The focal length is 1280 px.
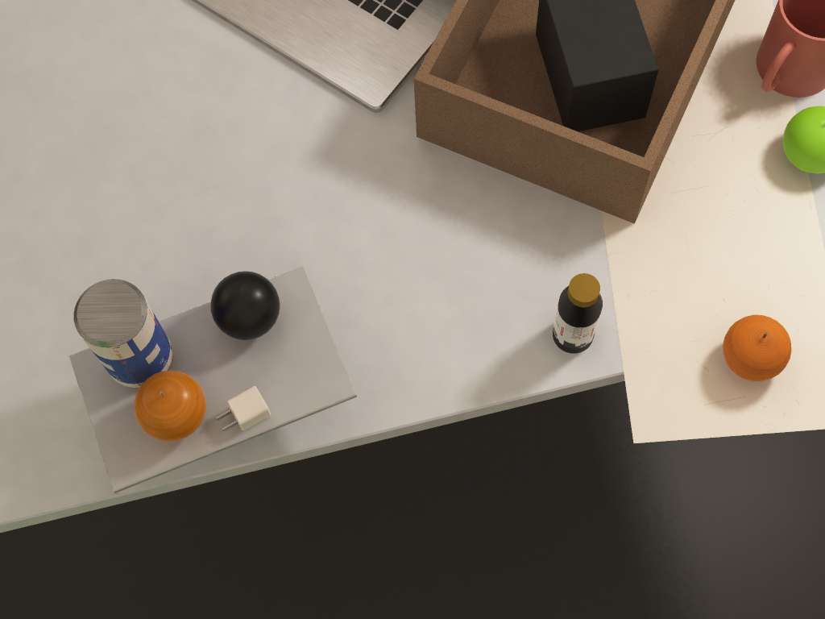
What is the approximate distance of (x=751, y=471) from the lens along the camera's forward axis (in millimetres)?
2004

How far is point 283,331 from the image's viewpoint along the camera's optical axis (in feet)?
4.146

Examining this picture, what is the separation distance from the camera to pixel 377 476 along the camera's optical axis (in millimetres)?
2018

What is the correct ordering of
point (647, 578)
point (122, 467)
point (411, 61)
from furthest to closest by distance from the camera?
1. point (647, 578)
2. point (411, 61)
3. point (122, 467)

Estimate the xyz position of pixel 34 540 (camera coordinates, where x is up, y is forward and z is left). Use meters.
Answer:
(-0.360, 1.995, 0.590)

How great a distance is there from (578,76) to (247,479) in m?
0.960

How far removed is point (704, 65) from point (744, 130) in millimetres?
85

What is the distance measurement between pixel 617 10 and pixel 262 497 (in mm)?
1001

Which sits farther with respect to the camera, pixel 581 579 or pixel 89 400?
pixel 581 579

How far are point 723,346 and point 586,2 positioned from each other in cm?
39.6

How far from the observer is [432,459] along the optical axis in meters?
2.026

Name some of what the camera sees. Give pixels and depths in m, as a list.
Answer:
- charger (246, 409): 1.210 m
- box (596, 60): 1.341 m

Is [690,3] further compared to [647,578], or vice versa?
[647,578]

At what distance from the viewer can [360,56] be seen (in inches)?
57.33

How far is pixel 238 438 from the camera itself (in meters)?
1.224

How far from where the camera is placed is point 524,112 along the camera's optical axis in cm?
129.9

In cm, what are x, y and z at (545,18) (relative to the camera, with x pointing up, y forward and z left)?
(31.8, 139.9, -14.5)

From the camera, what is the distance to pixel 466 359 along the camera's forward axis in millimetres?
1329
